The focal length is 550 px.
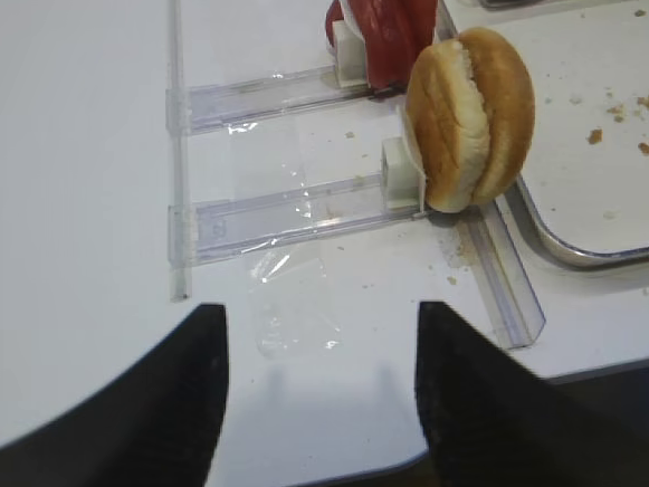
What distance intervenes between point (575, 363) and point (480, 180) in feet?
0.327

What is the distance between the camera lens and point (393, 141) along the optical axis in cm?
29.3

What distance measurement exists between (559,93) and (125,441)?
35.7 centimetres

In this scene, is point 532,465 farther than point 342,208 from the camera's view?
No

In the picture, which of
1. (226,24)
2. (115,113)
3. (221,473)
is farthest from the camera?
(226,24)

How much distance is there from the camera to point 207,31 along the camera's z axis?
1.383ft

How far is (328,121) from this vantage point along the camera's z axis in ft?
1.193

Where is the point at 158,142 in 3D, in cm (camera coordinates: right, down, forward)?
(-11.3, -6.9, 36.8)

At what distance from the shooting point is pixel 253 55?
40.3cm

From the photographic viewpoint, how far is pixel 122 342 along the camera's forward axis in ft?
0.978

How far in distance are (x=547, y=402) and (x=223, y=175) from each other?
0.294 meters

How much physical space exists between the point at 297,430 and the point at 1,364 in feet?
0.542

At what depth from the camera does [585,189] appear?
1.036 ft

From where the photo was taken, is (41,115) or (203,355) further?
(41,115)

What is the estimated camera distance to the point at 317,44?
0.403 metres

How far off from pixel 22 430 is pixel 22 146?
0.647 feet

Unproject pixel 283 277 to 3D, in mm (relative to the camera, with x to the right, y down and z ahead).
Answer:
(-23, 19, 309)

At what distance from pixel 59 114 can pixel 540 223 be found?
0.330m

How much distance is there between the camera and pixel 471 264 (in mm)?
302

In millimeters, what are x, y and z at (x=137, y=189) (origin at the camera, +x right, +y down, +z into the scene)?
(-120, -35, 350)

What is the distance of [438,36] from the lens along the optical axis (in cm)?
39.0

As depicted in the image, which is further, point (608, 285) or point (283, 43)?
point (283, 43)

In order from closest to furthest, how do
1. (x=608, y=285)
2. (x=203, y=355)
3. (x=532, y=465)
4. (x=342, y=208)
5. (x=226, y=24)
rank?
1. (x=532, y=465)
2. (x=203, y=355)
3. (x=608, y=285)
4. (x=342, y=208)
5. (x=226, y=24)
